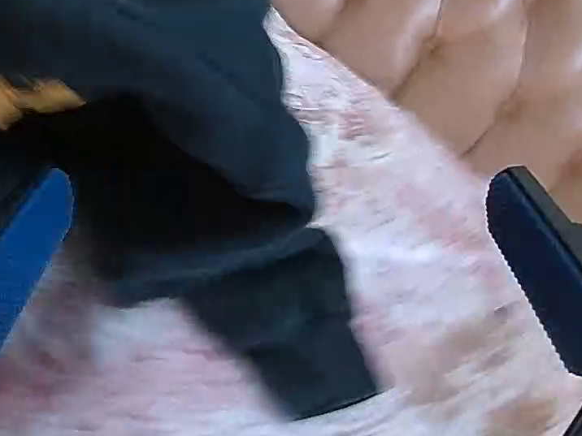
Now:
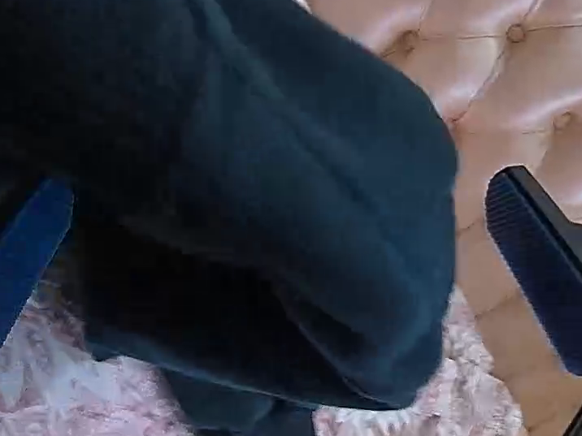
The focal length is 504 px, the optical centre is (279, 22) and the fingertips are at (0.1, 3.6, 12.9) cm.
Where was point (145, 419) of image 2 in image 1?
[193, 354]
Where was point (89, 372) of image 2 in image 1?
[126, 323]
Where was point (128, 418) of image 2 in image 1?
[177, 356]
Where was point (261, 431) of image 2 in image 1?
[310, 339]
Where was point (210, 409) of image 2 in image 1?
[247, 329]
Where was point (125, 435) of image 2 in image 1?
[179, 372]
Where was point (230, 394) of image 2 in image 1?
[258, 311]
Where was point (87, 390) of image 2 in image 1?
[131, 338]
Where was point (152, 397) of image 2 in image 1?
[192, 333]
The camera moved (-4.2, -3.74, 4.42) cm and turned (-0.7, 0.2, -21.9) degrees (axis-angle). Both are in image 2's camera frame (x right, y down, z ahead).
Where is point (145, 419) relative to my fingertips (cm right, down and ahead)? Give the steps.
Match in image 1: (193, 354)
Lens distortion: too large to triangulate
Depth ≈ 15.6 cm
Right of the camera ≈ -5.6 cm
Down from the camera ≈ 16.6 cm
Offset = (right, down, depth) - fingertips = (-5.6, 16.6, 15.6) - (0.1, 3.6, 12.9) = (-5.7, 13.0, 2.7) cm
If I closed now, would that point be between the fingertips? no
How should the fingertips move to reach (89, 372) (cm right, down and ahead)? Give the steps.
Match in image 1: (126, 323)
Lens distortion: too large to triangulate
Depth ≈ 15.4 cm
Right of the camera ≈ -7.6 cm
Down from the camera ≈ 13.9 cm
Offset = (right, down, depth) - fingertips = (-7.6, 13.9, 15.4) - (0.1, 3.6, 12.9) = (-7.7, 10.3, 2.5) cm
If I closed now, would that point be between the fingertips? no
